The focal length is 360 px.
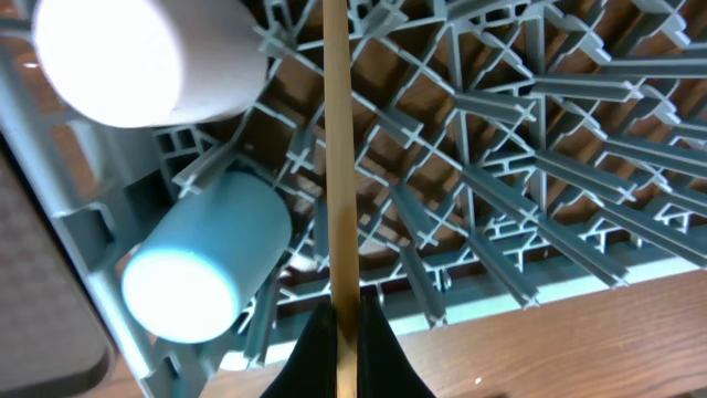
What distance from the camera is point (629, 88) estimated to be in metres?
0.16

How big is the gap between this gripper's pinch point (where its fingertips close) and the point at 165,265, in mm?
107

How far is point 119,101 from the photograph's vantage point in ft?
0.45

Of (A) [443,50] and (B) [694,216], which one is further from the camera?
(B) [694,216]

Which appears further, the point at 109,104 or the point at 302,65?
the point at 302,65

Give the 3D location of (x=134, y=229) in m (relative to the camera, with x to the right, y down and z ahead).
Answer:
(-0.119, 0.018, 0.196)

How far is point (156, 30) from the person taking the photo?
129 millimetres

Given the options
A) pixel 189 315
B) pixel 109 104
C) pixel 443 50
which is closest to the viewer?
pixel 109 104

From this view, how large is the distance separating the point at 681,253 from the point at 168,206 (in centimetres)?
32.3

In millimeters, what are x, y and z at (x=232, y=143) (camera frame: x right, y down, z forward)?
(-76, -35, 230)

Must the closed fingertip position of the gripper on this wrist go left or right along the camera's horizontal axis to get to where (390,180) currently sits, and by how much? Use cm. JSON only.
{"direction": "right", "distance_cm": 2.9}

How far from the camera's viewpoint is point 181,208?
18.9 cm

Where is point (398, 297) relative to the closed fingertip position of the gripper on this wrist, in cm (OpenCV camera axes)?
(3.9, 4.6, 19.2)

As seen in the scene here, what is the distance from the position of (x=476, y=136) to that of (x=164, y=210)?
0.716 ft

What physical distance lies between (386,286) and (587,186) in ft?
0.51

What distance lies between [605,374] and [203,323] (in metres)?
0.39

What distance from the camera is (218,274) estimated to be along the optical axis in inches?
6.39

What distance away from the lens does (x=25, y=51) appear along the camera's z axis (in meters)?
0.22

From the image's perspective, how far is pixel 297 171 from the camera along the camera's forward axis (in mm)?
253

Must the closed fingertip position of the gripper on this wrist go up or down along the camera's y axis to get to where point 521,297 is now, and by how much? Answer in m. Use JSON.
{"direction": "down", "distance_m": 0.023}

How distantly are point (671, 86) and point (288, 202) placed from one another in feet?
0.88

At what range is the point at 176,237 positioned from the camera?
0.543 feet

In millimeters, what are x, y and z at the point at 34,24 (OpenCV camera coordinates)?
(-114, -62, 129)

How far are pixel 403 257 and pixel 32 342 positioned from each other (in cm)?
30.5

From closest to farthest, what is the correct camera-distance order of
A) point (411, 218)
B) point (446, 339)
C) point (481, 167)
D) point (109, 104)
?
1. point (109, 104)
2. point (411, 218)
3. point (481, 167)
4. point (446, 339)

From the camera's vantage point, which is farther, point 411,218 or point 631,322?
point 631,322

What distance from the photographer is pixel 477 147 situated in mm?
254
